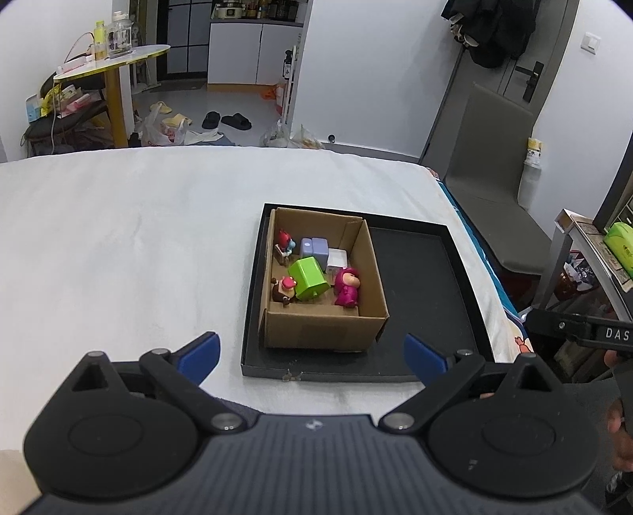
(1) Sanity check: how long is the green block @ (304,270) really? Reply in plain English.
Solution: About 60mm.
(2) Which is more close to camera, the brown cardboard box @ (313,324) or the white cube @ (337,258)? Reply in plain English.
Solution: The closer one is the brown cardboard box.
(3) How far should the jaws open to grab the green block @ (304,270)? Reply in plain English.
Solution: I'd say 40mm.
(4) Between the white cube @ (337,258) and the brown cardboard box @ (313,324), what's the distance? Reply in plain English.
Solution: It comes to 175mm.
